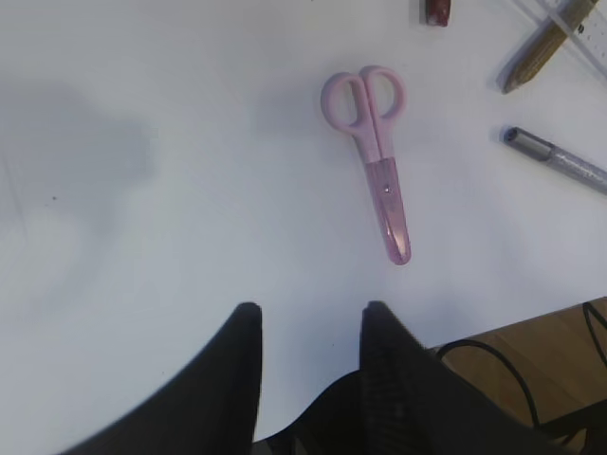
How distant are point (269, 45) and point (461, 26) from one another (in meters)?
0.128

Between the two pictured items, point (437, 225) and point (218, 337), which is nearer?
point (218, 337)

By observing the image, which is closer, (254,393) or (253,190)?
(254,393)

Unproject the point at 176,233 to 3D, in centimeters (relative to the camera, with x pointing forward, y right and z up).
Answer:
(25.4, -6.9, -1.2)

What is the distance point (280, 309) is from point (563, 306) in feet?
0.724

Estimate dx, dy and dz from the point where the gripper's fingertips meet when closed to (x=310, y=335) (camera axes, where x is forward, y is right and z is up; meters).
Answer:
(0.165, 0.002, -0.043)

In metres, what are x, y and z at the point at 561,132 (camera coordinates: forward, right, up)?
(0.333, 0.182, 0.057)

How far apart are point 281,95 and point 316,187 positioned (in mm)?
57

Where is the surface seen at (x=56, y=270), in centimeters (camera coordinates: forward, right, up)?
(23.7, -12.4, -2.9)

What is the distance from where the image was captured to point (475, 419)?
2.77 inches

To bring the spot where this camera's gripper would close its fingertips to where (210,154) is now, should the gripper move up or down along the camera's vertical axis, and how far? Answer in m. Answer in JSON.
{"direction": "up", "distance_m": 0.063}

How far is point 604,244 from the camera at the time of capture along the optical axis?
0.358m

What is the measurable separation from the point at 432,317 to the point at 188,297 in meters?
0.162

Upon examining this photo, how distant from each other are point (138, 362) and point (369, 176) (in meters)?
0.169

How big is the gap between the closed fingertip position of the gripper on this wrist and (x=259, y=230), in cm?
15.2

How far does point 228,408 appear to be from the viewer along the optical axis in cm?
7.5

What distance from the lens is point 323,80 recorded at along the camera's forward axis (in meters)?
0.272

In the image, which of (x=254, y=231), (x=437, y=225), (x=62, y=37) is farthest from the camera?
(x=437, y=225)

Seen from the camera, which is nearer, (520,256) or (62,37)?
(62,37)

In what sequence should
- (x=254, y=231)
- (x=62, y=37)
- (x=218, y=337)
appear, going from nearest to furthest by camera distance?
(x=218, y=337)
(x=62, y=37)
(x=254, y=231)

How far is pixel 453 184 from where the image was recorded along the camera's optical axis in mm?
309

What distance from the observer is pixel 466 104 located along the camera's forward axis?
0.306m

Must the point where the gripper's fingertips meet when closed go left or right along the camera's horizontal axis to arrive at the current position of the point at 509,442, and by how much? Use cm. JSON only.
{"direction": "right", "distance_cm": 2.6}

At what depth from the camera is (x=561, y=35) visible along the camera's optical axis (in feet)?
1.020

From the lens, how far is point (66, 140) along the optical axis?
0.763 feet

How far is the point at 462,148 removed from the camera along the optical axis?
1.011 feet

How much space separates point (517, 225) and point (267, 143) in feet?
0.616
